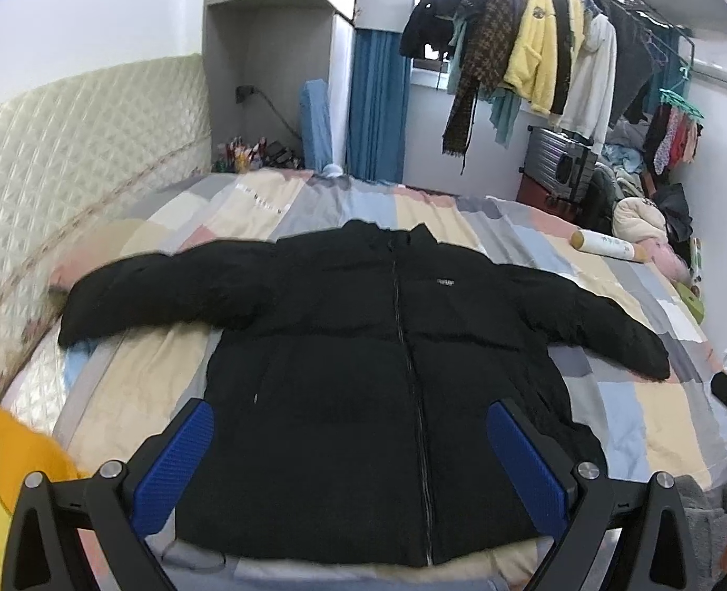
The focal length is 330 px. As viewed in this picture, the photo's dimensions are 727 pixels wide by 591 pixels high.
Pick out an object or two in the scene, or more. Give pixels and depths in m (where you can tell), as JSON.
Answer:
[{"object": "patchwork quilt", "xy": [632, 424]}, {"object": "padded headboard", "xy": [37, 197]}, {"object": "large black puffer jacket", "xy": [385, 371], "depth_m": 0.438}, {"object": "suitcase", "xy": [559, 171], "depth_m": 1.693}]

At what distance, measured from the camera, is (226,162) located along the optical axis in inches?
50.55

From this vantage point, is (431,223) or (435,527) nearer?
(435,527)

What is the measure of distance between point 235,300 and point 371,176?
201.6 centimetres

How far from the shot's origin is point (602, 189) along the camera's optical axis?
1.609 metres

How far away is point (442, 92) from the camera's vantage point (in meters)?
1.927

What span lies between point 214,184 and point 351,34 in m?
1.449

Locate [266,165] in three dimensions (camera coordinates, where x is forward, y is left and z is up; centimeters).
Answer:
(130.9, 42.2, 57.7)

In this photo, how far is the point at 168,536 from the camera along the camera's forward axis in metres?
0.247

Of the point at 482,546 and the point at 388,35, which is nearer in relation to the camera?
the point at 482,546

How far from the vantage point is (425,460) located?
33.0 centimetres

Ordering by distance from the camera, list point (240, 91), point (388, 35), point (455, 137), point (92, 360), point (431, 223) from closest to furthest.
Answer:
point (92, 360)
point (431, 223)
point (240, 91)
point (455, 137)
point (388, 35)

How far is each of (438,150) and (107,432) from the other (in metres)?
2.474

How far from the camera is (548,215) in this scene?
42.70 inches

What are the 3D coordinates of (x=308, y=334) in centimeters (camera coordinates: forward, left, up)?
(49.0, 8.4, -6.0)

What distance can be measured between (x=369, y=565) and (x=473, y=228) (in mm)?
861

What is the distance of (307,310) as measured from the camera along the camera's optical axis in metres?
0.525

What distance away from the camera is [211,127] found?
1093 mm
